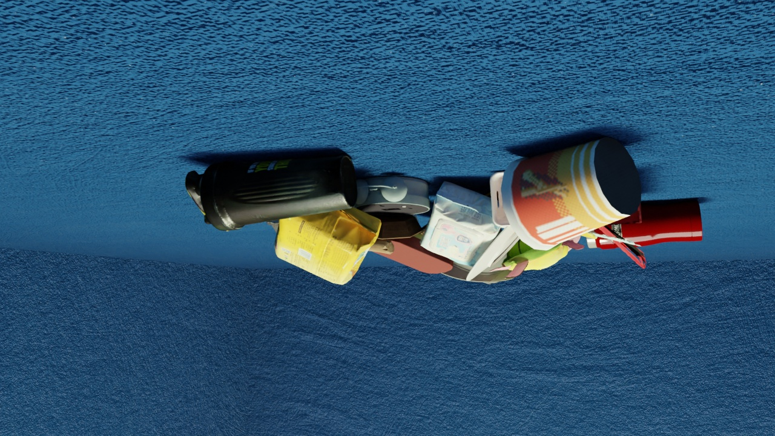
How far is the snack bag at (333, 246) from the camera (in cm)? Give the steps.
Edges: (273, 224), (380, 223)
Real span across the view ≈ 17.3 cm
Span in pixels = √((380 - 273)² + (224 - 223)²) = 107 px
Focal length ≈ 560 px
Distance from the camera = focal length · real span / span in pixels = 560 · 17.3 / 107 = 90.5 cm
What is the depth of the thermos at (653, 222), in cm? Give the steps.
Edges: (587, 240), (702, 230)
Real span across the view ≈ 22.5 cm
Span in pixels = √((702 - 587)² + (240 - 230)²) = 115 px
Distance from the camera = focal length · real span / span in pixels = 560 · 22.5 / 115 = 109.6 cm
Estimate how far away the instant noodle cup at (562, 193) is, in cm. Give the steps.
Edges: (504, 210), (639, 175)
Real span across the view ≈ 17.1 cm
Span in pixels = √((639 - 504)² + (210 - 175)²) = 139 px
Distance from the camera = focal length · real span / span in pixels = 560 · 17.1 / 139 = 68.9 cm
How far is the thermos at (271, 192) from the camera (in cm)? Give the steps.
Edges: (193, 199), (354, 169)
Real span across the view ≈ 22.3 cm
Span in pixels = √((354 - 193)² + (199 - 169)²) = 164 px
Distance from the camera = focal length · real span / span in pixels = 560 · 22.3 / 164 = 76.1 cm
